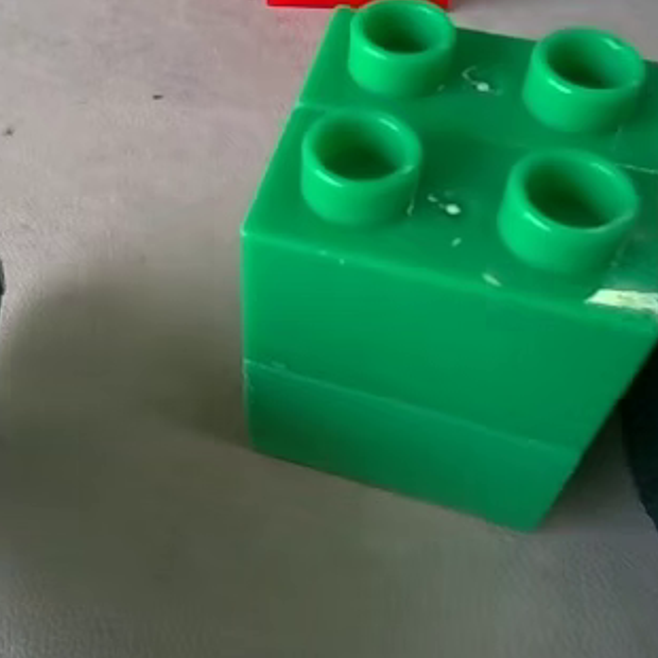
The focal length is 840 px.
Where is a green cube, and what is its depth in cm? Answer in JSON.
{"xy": [451, 272], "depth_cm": 6.8}
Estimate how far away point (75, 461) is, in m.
0.094
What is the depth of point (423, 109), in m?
0.080
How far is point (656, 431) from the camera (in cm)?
8.1
